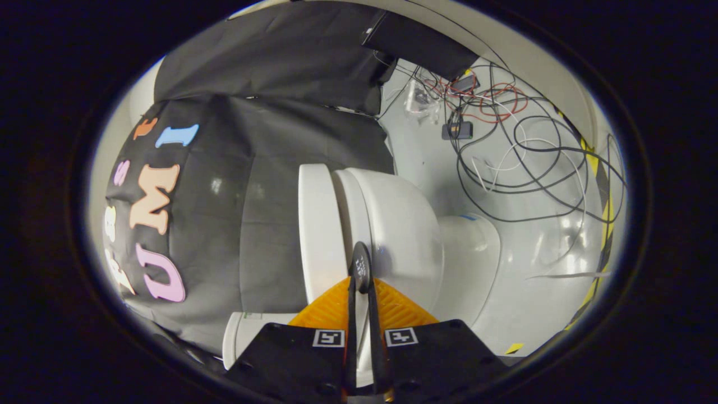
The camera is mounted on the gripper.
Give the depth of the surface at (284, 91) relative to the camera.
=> Around 68.8cm
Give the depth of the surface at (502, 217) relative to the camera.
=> Around 27.7cm
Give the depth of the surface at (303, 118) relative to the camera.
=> Around 78.1cm
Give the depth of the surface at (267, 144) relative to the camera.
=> Around 68.0cm
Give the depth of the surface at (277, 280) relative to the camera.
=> Around 56.2cm
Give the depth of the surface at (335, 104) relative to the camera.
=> Around 83.0cm
